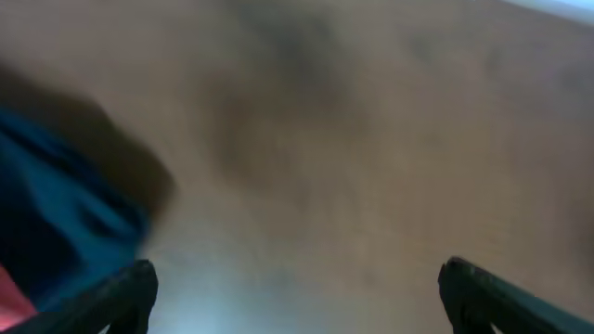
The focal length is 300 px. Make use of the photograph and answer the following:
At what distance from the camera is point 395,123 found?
300 mm

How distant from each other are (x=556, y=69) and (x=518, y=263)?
8.91 inches

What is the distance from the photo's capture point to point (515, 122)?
12.75 inches

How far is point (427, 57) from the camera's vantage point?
31.6cm

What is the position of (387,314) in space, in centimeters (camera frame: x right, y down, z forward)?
(8.0, 13.4, 27.2)

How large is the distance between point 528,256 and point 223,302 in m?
0.303

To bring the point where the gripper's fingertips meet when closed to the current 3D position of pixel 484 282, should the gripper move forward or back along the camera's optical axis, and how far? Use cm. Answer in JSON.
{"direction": "back", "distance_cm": 1.9}

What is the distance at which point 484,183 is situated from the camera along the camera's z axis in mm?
307

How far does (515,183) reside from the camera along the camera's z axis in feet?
1.028

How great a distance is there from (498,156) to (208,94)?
300mm

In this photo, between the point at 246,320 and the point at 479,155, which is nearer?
the point at 246,320

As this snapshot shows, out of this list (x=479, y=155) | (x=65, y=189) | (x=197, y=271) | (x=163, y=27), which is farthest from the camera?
(x=479, y=155)

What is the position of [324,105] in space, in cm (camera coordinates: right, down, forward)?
(2.4, -6.0, 29.0)

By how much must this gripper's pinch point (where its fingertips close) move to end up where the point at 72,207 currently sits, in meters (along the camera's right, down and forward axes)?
(-0.129, -0.011, 0.076)

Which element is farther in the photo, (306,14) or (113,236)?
(306,14)

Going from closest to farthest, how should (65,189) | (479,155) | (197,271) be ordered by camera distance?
1. (65,189)
2. (197,271)
3. (479,155)

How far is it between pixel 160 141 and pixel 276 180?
0.349ft

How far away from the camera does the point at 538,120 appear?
1.080 feet

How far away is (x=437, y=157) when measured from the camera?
0.302m

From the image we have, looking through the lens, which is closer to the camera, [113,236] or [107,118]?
[113,236]

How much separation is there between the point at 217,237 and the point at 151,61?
168 millimetres

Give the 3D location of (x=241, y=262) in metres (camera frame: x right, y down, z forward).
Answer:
(-0.049, 0.081, 0.258)

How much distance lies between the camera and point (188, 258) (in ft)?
0.824

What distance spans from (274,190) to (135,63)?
0.168 metres

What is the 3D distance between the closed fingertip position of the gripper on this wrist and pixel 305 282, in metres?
0.182

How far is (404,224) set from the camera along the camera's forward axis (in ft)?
0.940

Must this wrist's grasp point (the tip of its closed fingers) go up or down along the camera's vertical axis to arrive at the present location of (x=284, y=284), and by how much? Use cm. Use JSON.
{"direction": "down", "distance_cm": 6.7}
